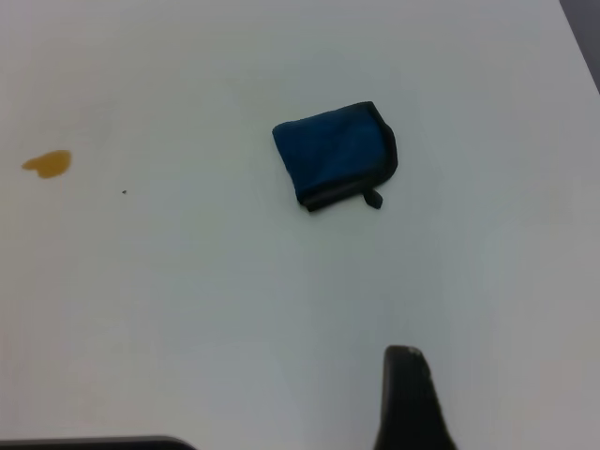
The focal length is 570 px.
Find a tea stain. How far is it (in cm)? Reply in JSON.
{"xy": [48, 164], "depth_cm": 60.5}
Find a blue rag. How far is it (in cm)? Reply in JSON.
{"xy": [336, 155], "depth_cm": 57.1}
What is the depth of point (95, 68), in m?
0.679
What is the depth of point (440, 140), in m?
0.598
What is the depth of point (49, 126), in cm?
63.4
